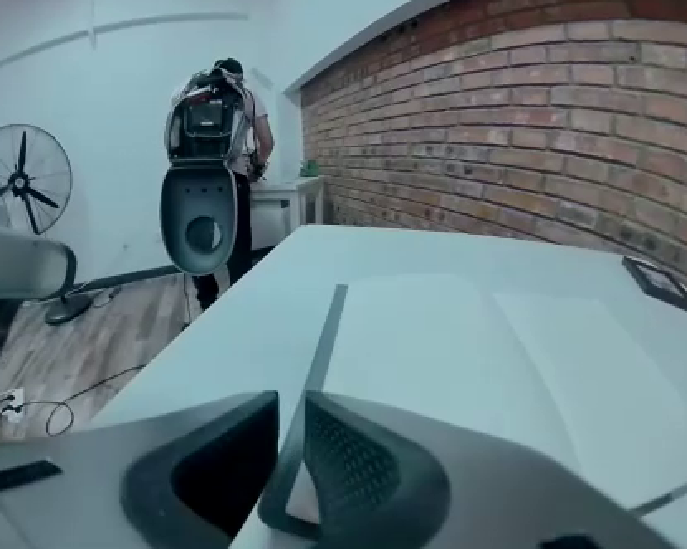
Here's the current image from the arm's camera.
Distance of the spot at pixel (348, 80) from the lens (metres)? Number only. 1.188
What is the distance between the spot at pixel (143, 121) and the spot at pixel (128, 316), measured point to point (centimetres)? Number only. 146.4
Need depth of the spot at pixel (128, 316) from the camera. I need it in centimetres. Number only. 129.0
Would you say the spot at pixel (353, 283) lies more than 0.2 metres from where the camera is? yes
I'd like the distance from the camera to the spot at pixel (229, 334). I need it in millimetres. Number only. 188
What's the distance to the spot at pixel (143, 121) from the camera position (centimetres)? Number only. 128.2
